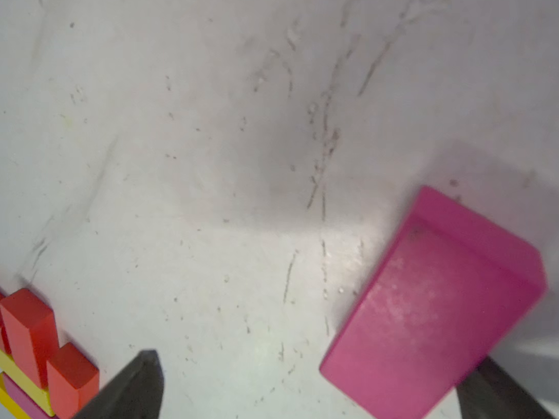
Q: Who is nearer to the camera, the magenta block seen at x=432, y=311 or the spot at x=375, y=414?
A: magenta block seen at x=432, y=311
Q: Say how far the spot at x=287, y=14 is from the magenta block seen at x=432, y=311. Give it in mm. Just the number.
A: 75
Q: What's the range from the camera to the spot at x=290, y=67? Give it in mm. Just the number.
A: 88
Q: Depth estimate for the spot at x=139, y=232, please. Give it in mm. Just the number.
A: 154
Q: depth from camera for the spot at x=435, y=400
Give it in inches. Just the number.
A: 3.5
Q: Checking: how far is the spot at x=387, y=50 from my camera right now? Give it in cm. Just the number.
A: 7.4
